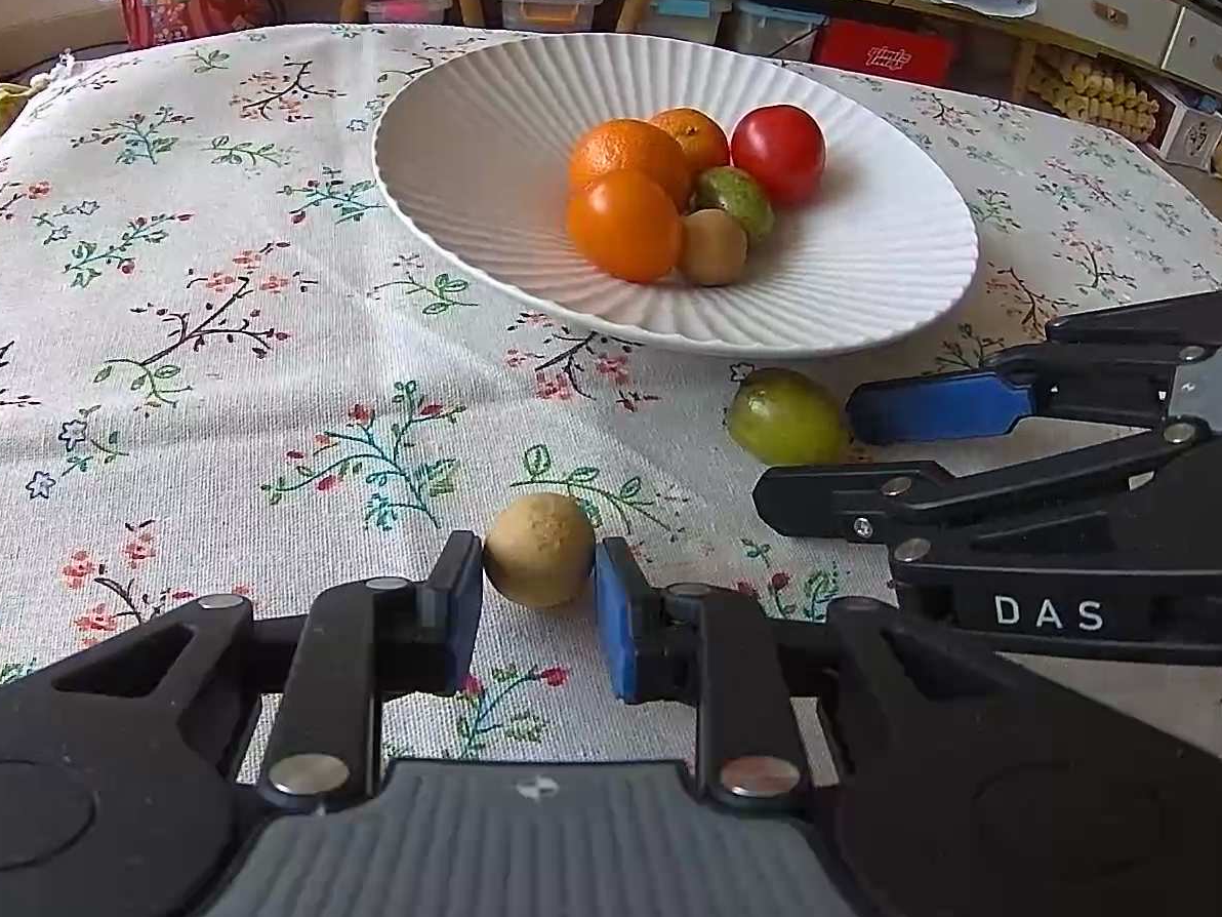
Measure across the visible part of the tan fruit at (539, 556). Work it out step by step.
Actual size ≈ 2.5 cm
Opposite edges: (539, 492), (539, 610)
Size in pixels = 610 - 492 = 118 px
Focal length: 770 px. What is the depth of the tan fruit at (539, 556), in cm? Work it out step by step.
Depth = focal length · actual size / size in pixels = 770 · 2.5 / 118 = 16.3 cm
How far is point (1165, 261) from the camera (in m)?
0.333
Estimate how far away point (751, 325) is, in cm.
20.3
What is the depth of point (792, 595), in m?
0.177
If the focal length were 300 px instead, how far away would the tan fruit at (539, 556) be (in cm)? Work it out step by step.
Depth = focal length · actual size / size in pixels = 300 · 2.5 / 118 = 6.4 cm
